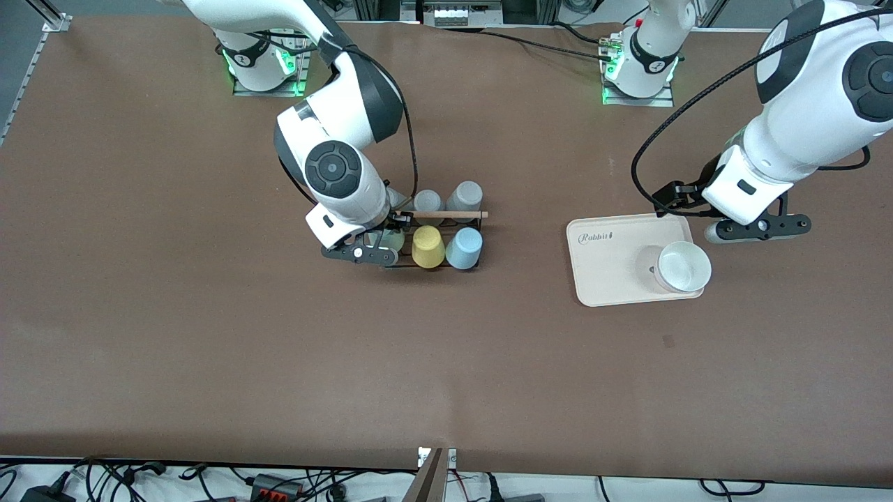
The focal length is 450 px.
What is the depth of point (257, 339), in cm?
104.9
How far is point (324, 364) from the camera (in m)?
1.033
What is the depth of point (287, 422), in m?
0.989
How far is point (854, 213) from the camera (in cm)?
115.3
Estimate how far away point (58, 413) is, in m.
0.997
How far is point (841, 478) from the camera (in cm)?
95.9
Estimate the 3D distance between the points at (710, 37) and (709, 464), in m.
1.161
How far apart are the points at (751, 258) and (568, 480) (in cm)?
69.2
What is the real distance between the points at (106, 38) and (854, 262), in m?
2.108
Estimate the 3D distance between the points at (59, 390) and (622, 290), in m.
1.301
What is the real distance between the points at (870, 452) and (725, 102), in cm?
90.2
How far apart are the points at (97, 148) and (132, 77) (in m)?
0.230
